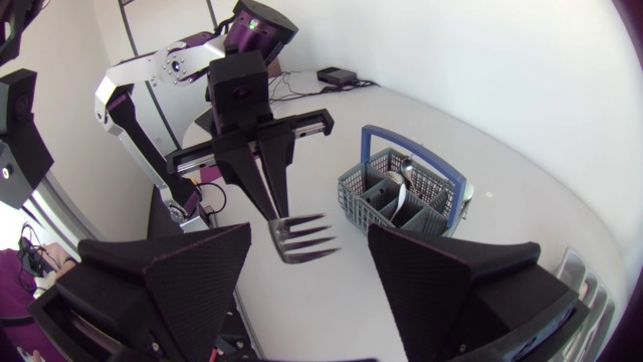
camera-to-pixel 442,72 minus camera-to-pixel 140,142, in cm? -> 34.7 centimetres
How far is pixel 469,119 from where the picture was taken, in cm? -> 68.4 centimetres
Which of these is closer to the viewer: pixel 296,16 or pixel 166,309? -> pixel 166,309
